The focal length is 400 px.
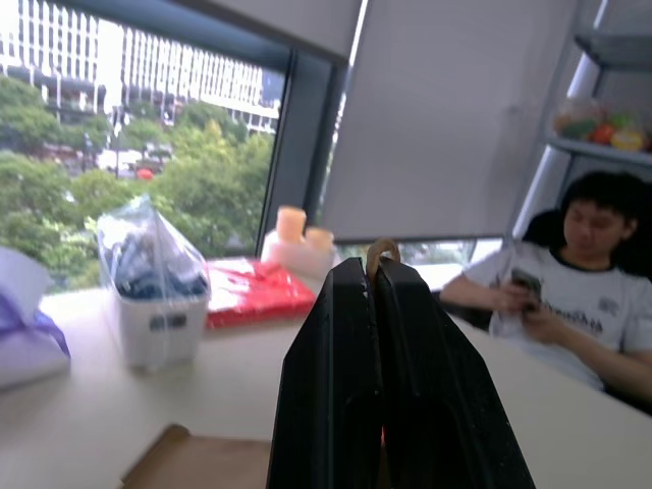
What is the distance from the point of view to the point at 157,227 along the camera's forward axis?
0.499 meters

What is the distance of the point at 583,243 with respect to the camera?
968 millimetres

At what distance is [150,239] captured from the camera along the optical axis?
479 mm

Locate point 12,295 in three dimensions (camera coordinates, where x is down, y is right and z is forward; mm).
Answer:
(51, -310, 392)

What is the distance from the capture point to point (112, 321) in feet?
1.552

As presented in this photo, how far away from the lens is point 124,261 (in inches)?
17.66

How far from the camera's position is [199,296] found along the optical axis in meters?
0.464

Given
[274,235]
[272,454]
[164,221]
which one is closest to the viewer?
[272,454]

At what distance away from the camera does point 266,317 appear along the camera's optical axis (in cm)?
60.5

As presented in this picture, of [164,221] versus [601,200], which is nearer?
[164,221]

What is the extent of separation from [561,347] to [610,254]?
278 mm

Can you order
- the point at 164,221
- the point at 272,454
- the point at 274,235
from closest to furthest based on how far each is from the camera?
the point at 272,454, the point at 164,221, the point at 274,235

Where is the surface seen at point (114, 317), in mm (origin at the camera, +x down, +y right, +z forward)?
(83, -243, 458)

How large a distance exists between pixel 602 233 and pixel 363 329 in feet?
3.574

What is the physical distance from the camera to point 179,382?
431mm

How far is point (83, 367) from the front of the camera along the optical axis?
0.411 meters

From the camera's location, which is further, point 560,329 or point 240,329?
point 560,329

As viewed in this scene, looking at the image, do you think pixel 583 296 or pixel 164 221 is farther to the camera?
pixel 583 296

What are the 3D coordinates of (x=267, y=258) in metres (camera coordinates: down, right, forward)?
(0.026, -0.117, 0.808)

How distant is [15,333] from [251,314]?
27.8cm

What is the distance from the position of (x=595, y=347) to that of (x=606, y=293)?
141 mm

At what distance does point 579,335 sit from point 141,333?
91.5 cm

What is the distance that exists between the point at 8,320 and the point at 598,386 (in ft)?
3.491
